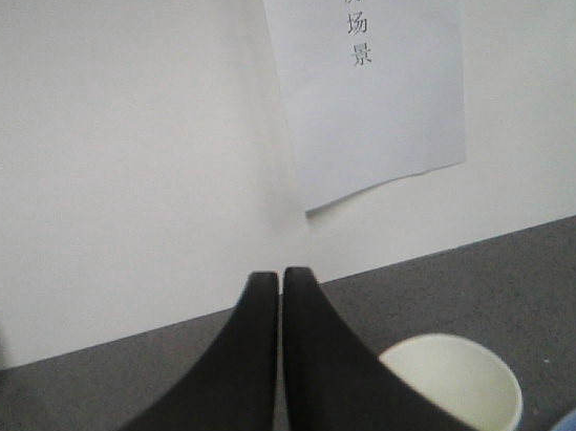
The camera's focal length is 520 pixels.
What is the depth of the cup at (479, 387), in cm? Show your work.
Physical size ≈ 8.2 cm
Edge pixels: (407, 340), (520, 415)
Size in the image = √((520 - 407)² + (415 - 340)²) = 136 px
Distance from the camera = focal length · physical size / size in the image = 520 · 8.2 / 136 = 31.4 cm
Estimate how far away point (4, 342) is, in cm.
65.1
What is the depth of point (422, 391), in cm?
34.4
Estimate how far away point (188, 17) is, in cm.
52.5
